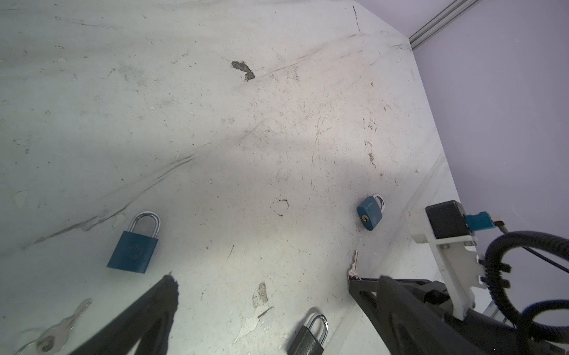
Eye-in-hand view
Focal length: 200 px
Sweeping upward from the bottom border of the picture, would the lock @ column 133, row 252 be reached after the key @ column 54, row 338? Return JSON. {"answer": "yes"}
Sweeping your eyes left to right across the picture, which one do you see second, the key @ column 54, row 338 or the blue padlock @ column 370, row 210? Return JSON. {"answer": "the blue padlock"}
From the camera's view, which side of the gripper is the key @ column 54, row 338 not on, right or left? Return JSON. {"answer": "right"}
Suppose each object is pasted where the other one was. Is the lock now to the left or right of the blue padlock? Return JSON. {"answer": "right"}
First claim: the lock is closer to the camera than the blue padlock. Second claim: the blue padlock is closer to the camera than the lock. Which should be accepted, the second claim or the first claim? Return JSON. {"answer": "the first claim"}
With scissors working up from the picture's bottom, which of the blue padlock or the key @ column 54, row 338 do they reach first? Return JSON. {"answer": "the key"}
